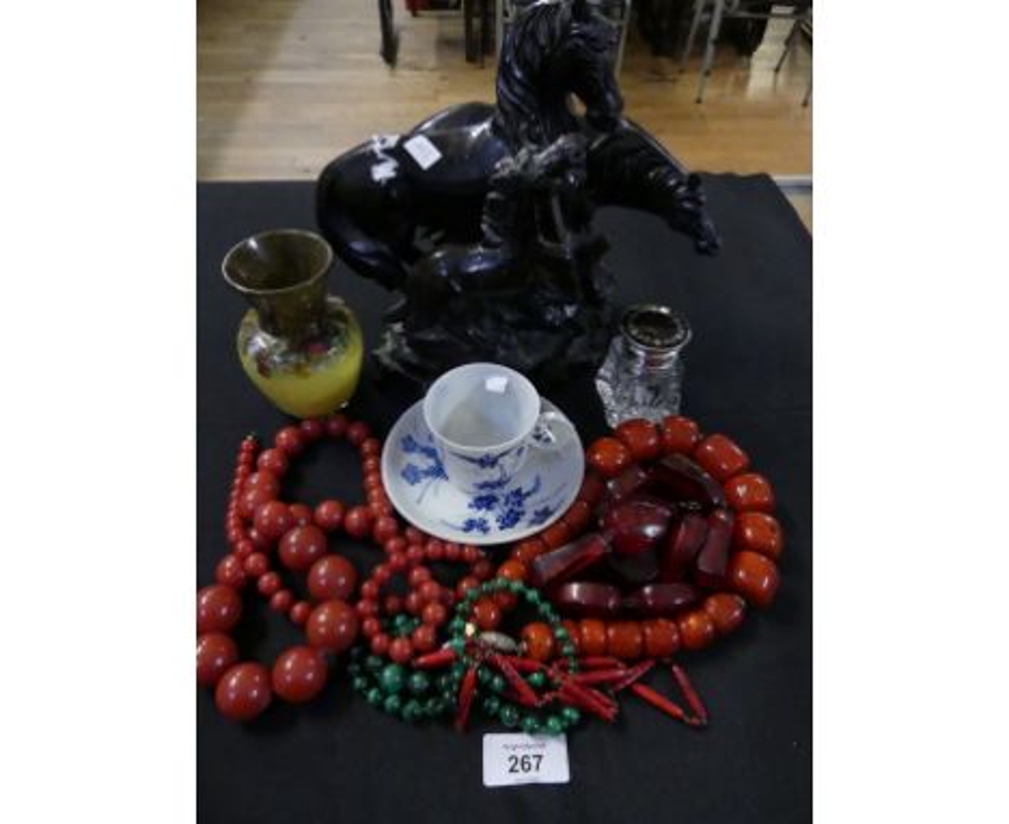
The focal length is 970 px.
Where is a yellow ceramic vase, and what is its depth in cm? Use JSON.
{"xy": [294, 322], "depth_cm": 60.4}
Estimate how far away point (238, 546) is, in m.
0.59
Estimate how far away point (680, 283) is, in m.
0.81
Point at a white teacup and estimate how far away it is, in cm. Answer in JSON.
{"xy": [488, 426], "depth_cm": 61.0}
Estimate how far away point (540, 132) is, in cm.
59.5
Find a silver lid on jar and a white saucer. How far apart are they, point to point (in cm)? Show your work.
Silver lid on jar: pixel (654, 333), depth ≈ 63.5 cm
White saucer: pixel (481, 510), depth ≈ 59.0 cm
Difference in the image plane ≈ 15.7 cm
Depth difference = 63.5 - 59.0 = 4.5 cm
Straight-line distance = √(difference in the image plane² + depth difference²) = √(15.7² + 4.5²) = 16.3 cm
